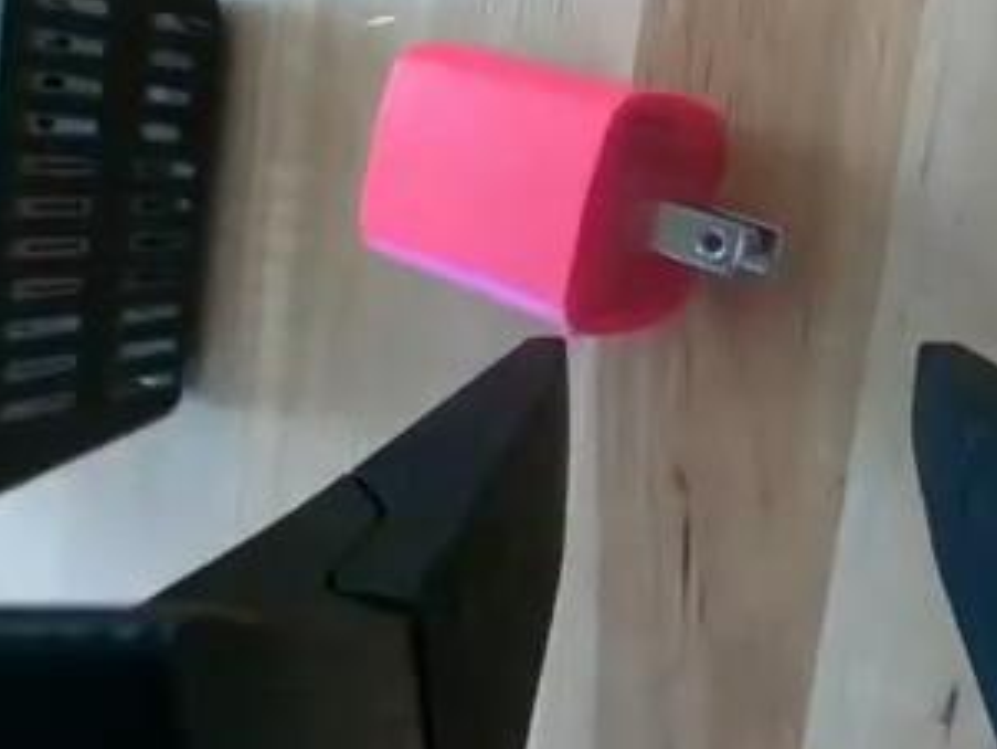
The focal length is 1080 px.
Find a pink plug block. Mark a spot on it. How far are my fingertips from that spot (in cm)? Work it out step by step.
Where the fingertips would meet: pixel (738, 408), depth ≈ 11.0 cm
Pink plug block: pixel (541, 190), depth ≈ 13.8 cm
Forward = object depth - fingertip depth = 13.8 - 11.0 = 2.8 cm
Right of the fingertips ≈ -2.3 cm
Down from the fingertips ≈ -2.3 cm
Straight-line distance = √(forward² + right² + down²) = √(2.8² + (-2.3)² + (-2.3)²) = 4.3 cm
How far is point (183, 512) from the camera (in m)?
0.224
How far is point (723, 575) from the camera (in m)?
0.161
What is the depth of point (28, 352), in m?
0.183
